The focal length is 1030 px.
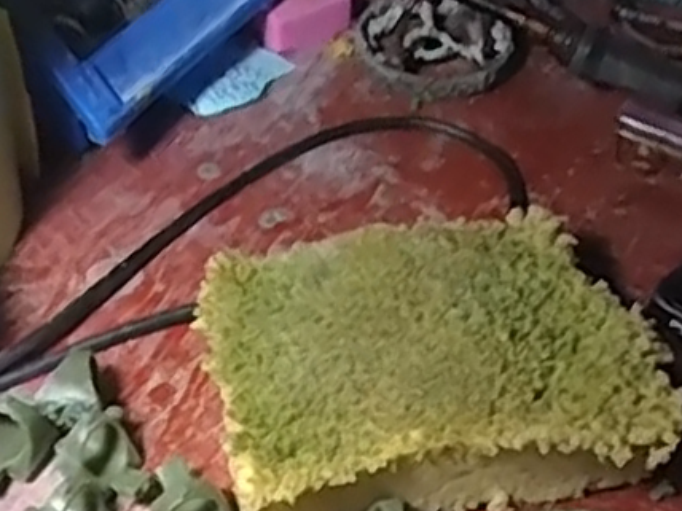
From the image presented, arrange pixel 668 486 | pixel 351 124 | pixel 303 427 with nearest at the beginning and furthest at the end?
pixel 303 427 → pixel 668 486 → pixel 351 124

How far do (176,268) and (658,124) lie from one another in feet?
0.692

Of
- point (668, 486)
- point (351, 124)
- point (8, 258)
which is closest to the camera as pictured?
point (668, 486)

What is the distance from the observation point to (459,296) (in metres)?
0.319

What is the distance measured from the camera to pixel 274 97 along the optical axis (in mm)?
451

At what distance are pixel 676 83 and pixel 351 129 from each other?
0.445 feet

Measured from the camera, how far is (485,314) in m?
0.314

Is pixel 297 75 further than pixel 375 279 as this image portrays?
Yes

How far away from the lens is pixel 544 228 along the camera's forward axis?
1.156ft

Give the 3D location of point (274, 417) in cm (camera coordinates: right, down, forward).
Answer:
(-1.9, 4.6, 29.0)

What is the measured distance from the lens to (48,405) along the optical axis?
31.5 cm

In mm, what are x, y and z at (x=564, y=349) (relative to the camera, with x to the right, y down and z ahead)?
(68, 29, 315)

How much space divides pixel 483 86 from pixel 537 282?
5.87 inches

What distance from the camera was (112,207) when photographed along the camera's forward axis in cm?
40.1

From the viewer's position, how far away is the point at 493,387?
0.968 feet

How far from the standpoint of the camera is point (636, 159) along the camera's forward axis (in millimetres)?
434

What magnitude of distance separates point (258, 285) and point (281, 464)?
0.223 feet

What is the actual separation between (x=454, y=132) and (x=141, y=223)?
0.138 metres

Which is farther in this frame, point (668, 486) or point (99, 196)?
point (99, 196)

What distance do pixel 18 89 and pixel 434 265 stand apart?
0.169 m

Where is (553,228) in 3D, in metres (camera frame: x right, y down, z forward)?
(0.072, -0.009, 0.354)

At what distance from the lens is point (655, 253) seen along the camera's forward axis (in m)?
0.389

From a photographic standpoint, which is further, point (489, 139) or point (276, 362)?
point (489, 139)
